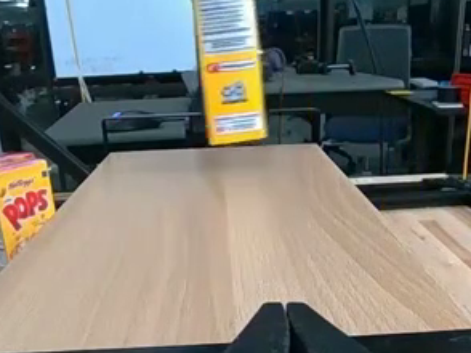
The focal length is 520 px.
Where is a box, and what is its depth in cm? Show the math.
Pixel: (228, 48)
Edges: (197, 54), (260, 48)
Apparent size = √((260 - 197)² + (54 - 48)²) = 63 px
Physical size ≈ 4.5 cm
Distance from the camera = focal length × physical size / apparent size = 520 × 4.5 / 63 = 37.1 cm
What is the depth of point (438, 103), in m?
2.52
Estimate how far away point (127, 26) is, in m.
3.16
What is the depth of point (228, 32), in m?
0.36
